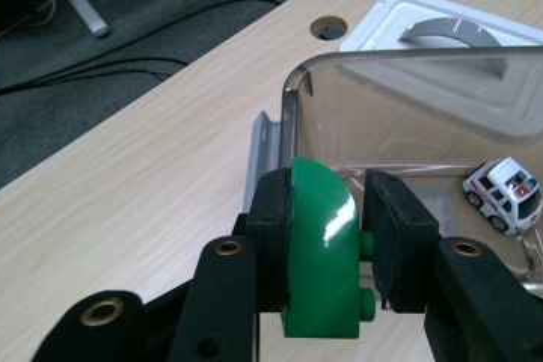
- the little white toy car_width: 6.4 centimeters
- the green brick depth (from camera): 9.0 centimeters
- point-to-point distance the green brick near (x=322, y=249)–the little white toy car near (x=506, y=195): 24.1 centimeters
